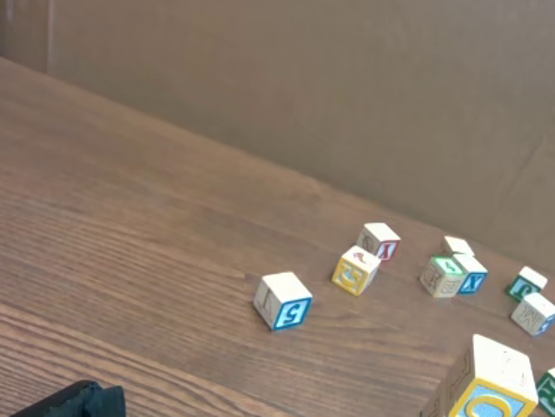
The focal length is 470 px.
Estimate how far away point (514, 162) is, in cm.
58.7
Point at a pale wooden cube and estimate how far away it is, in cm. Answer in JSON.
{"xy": [378, 239], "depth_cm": 47.6}
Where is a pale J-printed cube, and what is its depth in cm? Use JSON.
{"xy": [283, 300], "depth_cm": 33.8}
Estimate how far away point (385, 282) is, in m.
0.468
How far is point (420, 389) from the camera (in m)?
0.357
